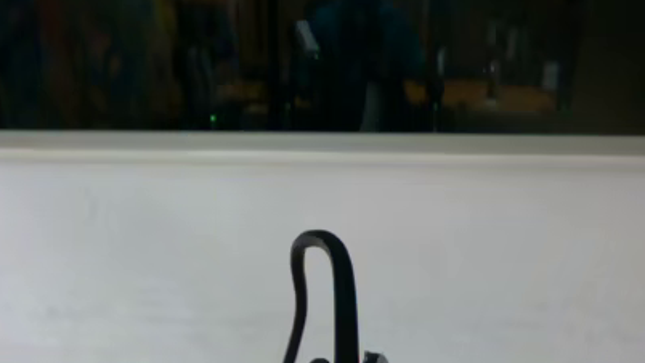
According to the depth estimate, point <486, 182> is 57.5 centimeters from the camera.
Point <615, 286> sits 60.5 centimeters from the camera.
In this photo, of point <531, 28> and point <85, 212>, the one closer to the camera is point <85, 212>.
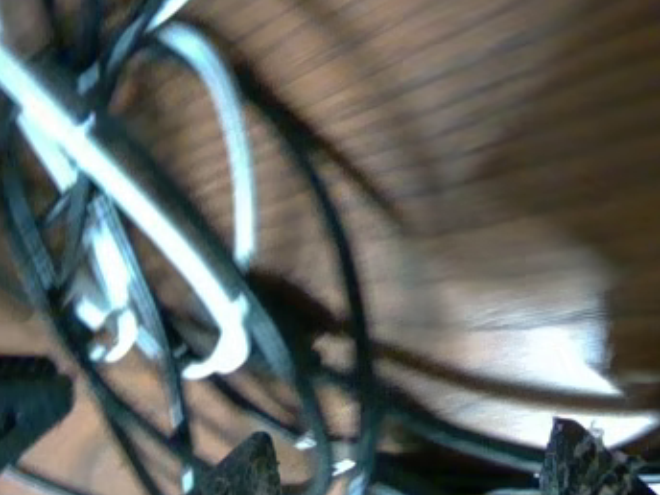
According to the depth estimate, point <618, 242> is 9.3 centimeters from the camera.
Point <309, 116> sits 12.4 centimeters from the camera.
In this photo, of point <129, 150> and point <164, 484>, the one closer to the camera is point <129, 150>.
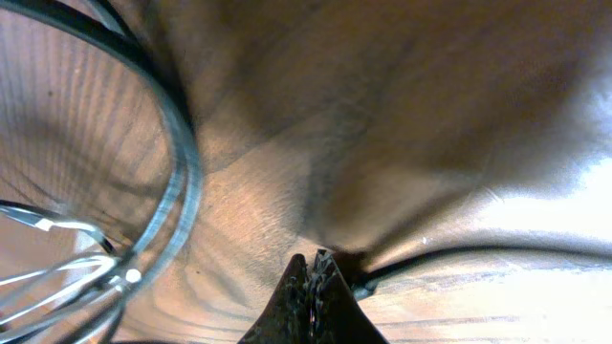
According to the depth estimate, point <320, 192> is 8.4 centimeters from the camera.
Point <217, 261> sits 14.2 centimeters from the camera.
